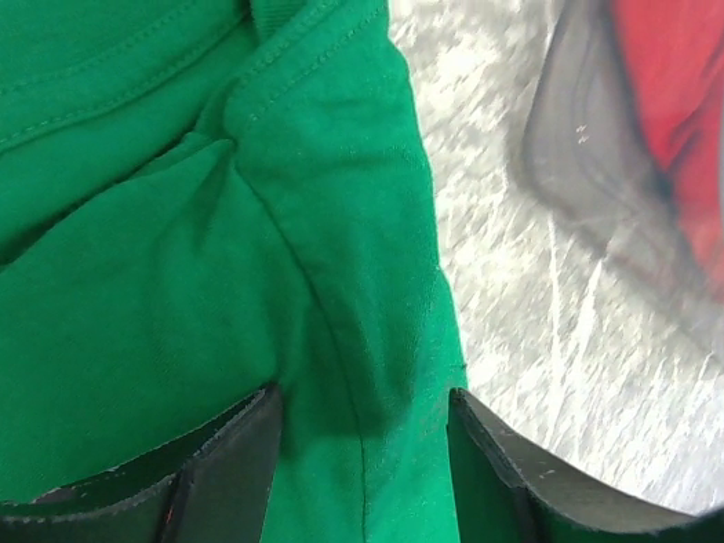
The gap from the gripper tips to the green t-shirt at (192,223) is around 6.3 cm.
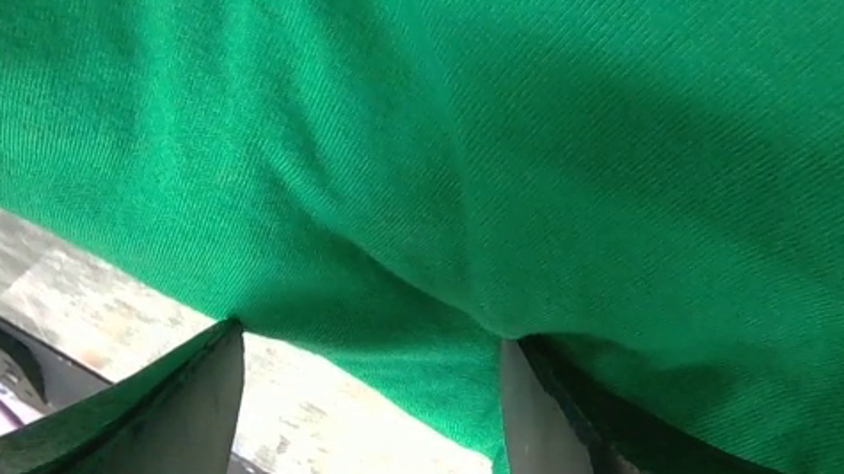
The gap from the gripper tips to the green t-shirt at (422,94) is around 6.9 cm.
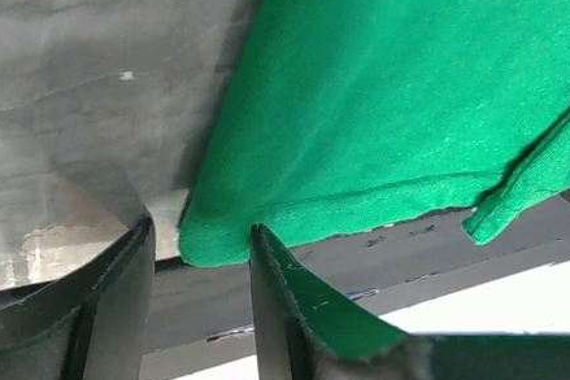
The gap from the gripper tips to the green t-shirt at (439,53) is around 8.0 cm.
